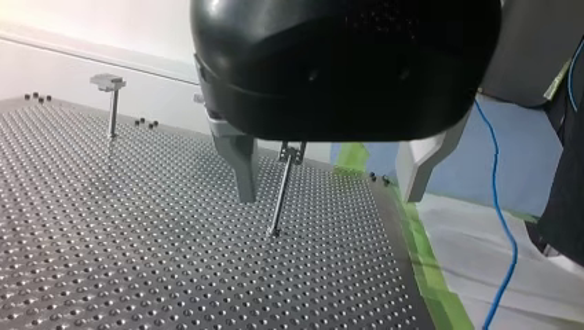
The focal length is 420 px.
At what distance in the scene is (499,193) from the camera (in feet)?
3.512

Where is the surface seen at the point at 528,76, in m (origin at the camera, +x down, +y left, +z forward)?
(-0.315, -0.714, 1.296)

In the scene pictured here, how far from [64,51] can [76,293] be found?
4.096 ft

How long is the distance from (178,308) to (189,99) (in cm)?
108.0

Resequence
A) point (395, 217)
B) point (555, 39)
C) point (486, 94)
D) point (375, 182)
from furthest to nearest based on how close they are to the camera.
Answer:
1. point (486, 94)
2. point (555, 39)
3. point (375, 182)
4. point (395, 217)

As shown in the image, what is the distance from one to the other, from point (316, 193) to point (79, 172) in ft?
1.258

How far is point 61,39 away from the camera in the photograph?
1.479m

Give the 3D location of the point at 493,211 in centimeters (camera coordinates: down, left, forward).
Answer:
(7.3, -43.3, 92.5)

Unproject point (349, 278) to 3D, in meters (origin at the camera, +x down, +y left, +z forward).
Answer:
(0.122, -0.064, 0.509)

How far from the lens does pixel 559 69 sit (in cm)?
124.7

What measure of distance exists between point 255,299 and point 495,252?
47.8cm

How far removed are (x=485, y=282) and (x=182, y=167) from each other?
513 mm

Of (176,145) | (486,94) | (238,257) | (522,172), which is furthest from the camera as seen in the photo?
(486,94)

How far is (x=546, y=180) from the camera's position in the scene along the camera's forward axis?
1091 mm

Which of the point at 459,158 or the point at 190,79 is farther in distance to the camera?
the point at 190,79

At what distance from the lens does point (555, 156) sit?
1.155 meters

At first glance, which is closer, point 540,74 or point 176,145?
point 176,145

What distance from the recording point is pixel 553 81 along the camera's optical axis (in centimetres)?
126.1

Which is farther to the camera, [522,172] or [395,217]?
[522,172]

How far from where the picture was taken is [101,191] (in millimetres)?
577

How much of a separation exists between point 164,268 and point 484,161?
3.193ft

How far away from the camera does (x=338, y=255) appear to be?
1.830 ft

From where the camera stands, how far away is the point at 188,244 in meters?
0.501
